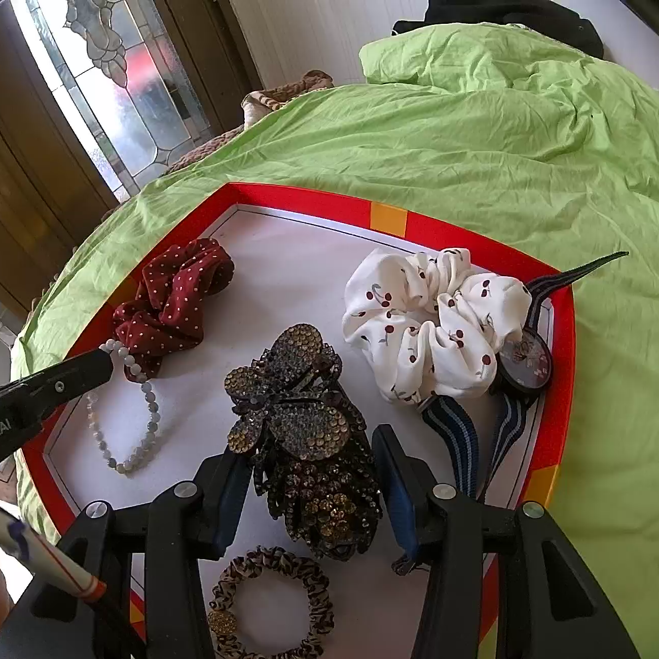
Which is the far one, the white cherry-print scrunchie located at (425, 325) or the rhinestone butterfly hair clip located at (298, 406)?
The white cherry-print scrunchie is further.

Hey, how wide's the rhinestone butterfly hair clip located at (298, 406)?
Close to 4 cm.

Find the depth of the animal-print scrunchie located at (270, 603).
It's roughly 10 cm from the lens.

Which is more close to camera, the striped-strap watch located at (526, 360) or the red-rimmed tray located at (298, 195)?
The striped-strap watch, I think.

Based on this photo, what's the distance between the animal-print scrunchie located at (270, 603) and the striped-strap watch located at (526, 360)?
That's roughly 16 cm.

